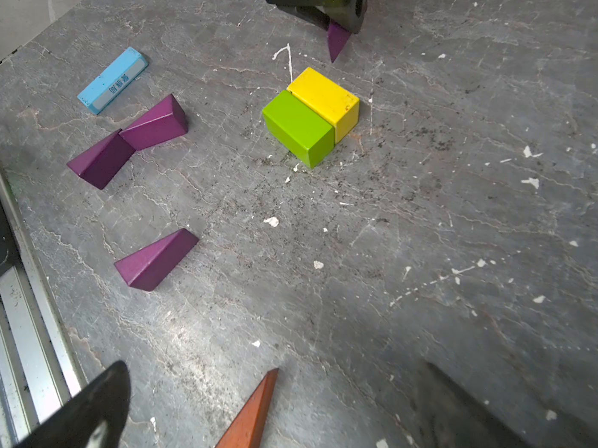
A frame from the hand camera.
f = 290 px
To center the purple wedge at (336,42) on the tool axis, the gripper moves 5.0cm right and 9.9cm up.
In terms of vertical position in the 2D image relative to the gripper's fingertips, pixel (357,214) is further up.
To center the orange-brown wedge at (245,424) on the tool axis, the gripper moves 2.0cm left and 9.3cm down.
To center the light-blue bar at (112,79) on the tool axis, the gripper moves 19.6cm left and 6.7cm up.
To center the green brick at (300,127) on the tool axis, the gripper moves 1.6cm right and 4.0cm up.
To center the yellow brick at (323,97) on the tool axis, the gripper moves 3.6cm right and 6.0cm up.
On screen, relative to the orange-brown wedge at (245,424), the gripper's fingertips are higher.
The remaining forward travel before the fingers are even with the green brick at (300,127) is 17.9cm.
